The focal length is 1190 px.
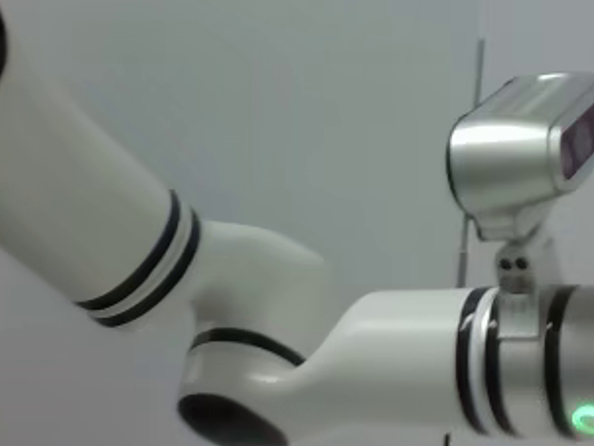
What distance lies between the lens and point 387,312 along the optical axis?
46.2 centimetres

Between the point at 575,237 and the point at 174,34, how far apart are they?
27.9 centimetres

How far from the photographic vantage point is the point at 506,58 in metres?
0.722

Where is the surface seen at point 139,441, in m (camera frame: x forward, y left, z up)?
(0.777, 0.100, -0.139)

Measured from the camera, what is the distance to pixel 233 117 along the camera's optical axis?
2.438 feet

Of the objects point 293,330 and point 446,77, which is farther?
point 446,77

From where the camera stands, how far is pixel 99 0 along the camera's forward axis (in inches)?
29.13

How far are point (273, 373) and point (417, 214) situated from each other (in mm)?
287

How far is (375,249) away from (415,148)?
68mm

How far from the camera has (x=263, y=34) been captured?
28.89 inches

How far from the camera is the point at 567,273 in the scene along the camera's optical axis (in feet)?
2.430

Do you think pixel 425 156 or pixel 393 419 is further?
pixel 425 156

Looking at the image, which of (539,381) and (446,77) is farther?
(446,77)

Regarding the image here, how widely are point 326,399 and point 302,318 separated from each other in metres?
0.038

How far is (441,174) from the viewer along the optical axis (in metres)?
0.737

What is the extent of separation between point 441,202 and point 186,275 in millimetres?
307

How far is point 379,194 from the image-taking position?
0.742 metres

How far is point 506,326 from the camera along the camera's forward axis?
0.433m

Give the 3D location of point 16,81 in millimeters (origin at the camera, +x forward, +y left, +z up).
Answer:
(403, 94, 47)

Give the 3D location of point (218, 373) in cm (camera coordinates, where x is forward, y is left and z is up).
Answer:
(47.9, 3.1, -6.0)

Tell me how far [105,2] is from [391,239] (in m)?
0.231
